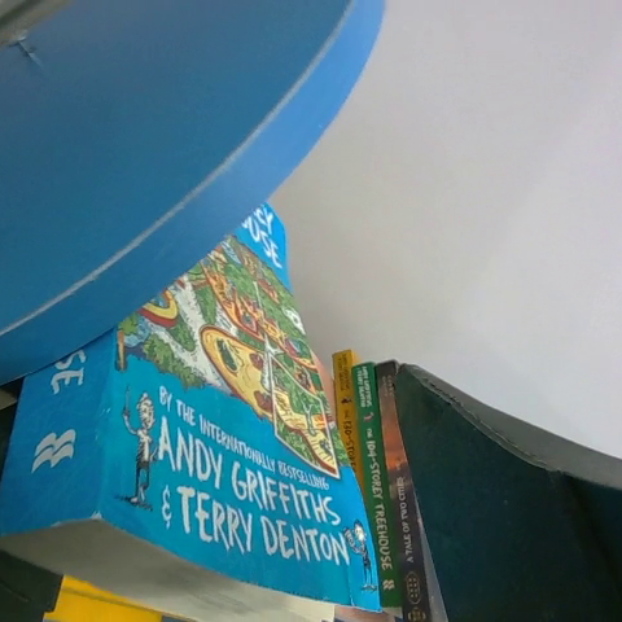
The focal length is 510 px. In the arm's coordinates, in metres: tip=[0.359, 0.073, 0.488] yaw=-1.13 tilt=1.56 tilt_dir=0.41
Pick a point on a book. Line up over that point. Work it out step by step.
Book: pixel (180, 478)
Going straight down, the gripper lands at: (246, 376)
Error right in the picture: about -0.039 m
Error up in the picture: about -0.045 m
Picture right, in the arm's axes = (cos(yaw), sin(yaw)) = (cos(-1.13), sin(-1.13)) = (0.427, -0.904)
Picture up, in the arm's axes = (-sin(yaw), cos(yaw)) = (0.904, 0.427)
Move = error right * picture right + error up * picture up = -0.039 * (0.427, -0.904) + (-0.045) * (0.904, 0.427) = (-0.057, 0.016) m
Target = tip + move = (0.359, 0.073) + (-0.057, 0.016) = (0.302, 0.089) m
Length of the move = sqrt((-0.057)^2 + 0.016^2) = 0.059 m
Lined up before the move (within 0.02 m)? 0.059 >= 0.02, so no
